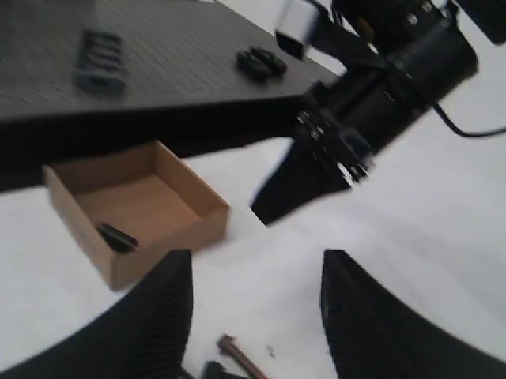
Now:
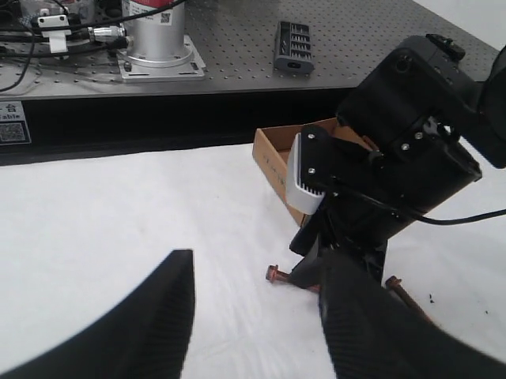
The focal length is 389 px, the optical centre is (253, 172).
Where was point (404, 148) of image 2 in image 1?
moved
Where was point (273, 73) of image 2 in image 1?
[72, 93]
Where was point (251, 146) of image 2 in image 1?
[46, 190]
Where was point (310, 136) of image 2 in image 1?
moved
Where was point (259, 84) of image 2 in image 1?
[51, 108]
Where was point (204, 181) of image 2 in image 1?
out of view
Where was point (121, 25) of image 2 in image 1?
out of view
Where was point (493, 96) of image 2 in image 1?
moved
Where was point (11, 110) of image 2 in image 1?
out of view
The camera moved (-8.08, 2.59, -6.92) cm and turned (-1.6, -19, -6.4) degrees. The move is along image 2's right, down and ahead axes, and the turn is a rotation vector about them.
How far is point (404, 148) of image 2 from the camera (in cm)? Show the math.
Same point in image 1: it moved, so can't triangulate
Estimated depth ~ 26.8 cm
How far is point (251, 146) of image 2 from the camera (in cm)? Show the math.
Same point in image 1: (46, 190)
Lens distortion: small
Corrected for the turn = (46, 190) rotated by (1.6, 19, 6.4) degrees = (191, 164)
Parallax in x = 191 - 251 = -60 px
Pixels from centre = 191 - 253 = -62 px
Depth = (focal length * move right - pixels from centre * move ahead) / parallax = (389 * (-8.08) - (-62) * (-6.92)) / (-60) = (-3143.12 - 429.04) / (-60) = -3572.16 / (-60) = 59.5 cm
